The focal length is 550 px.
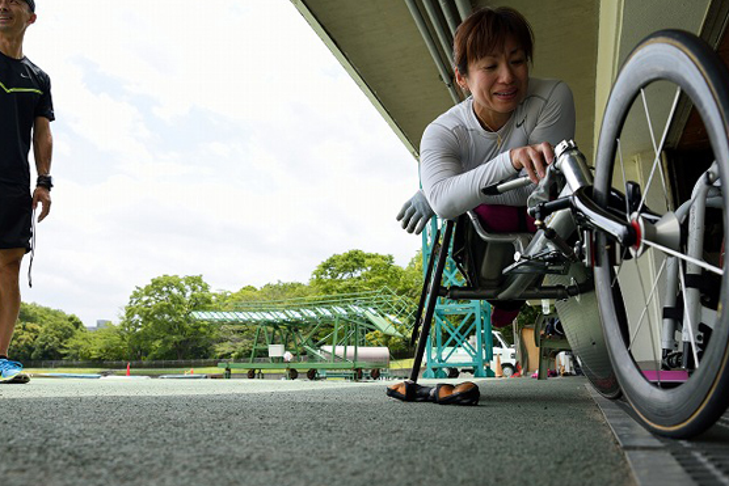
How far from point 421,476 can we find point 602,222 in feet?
2.27

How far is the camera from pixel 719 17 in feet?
11.9

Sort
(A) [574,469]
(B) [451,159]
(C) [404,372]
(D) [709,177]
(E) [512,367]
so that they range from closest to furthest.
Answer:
(A) [574,469]
(D) [709,177]
(B) [451,159]
(E) [512,367]
(C) [404,372]

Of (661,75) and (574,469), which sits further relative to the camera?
(661,75)

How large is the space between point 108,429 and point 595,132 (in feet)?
28.0

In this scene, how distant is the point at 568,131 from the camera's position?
1853 millimetres

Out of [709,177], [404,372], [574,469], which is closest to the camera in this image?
[574,469]

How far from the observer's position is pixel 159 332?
37.2 m

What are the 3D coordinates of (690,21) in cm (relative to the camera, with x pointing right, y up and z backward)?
(211, 144, -375)

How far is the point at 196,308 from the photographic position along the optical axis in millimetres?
38530

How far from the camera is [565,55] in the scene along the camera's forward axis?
246 inches

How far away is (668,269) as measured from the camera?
4.60ft

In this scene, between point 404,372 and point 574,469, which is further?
point 404,372

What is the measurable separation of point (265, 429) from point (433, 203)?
90 centimetres

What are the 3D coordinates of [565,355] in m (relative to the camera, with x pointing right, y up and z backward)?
(3.06, -1.73, -8.67)

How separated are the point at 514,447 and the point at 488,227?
0.98 m

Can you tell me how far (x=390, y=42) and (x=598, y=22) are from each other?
2.12m

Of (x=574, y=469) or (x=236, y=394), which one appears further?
(x=236, y=394)

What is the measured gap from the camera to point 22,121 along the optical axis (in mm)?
2795

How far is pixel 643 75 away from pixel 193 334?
129 ft

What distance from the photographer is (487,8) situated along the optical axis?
71.5 inches

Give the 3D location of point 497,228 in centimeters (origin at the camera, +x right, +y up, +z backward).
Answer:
(42, 4, -178)

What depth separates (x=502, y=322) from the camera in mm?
2365
